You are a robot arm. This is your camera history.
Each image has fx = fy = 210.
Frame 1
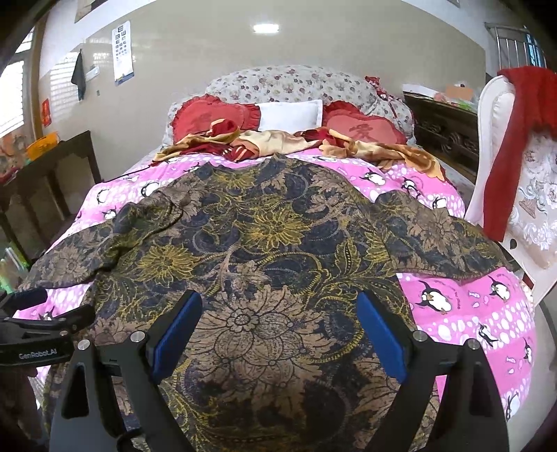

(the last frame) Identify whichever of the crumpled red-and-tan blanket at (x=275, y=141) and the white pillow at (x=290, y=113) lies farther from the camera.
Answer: the white pillow
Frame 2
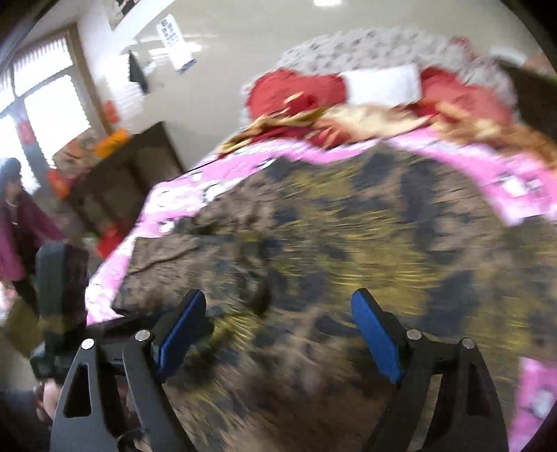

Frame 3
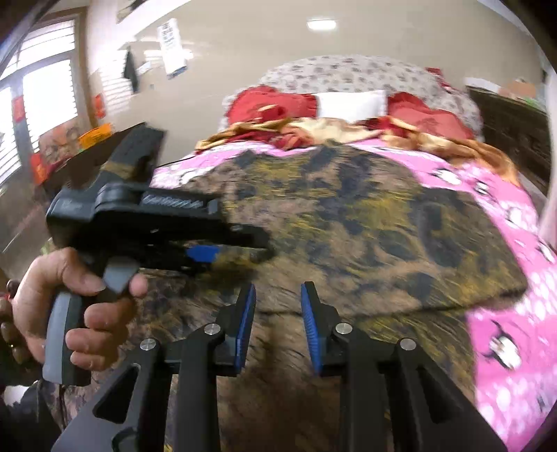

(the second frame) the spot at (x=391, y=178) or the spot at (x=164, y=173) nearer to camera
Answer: the spot at (x=391, y=178)
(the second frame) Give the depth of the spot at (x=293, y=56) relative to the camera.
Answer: 679 millimetres
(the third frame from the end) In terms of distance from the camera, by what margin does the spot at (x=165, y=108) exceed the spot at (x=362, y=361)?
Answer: 914 millimetres
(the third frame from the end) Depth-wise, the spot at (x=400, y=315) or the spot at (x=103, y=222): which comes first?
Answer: the spot at (x=400, y=315)
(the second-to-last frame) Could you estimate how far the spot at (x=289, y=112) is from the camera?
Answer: 372 millimetres
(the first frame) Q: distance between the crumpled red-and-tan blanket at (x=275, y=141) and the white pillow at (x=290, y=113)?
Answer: 439 millimetres
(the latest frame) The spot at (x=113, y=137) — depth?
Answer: 1167 millimetres
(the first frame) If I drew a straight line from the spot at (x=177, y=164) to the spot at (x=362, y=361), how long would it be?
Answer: 515 millimetres
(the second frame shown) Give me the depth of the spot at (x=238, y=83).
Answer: 1042 millimetres
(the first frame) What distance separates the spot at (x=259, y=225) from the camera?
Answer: 310 millimetres
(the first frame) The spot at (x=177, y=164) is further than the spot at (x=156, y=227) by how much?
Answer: 120 millimetres
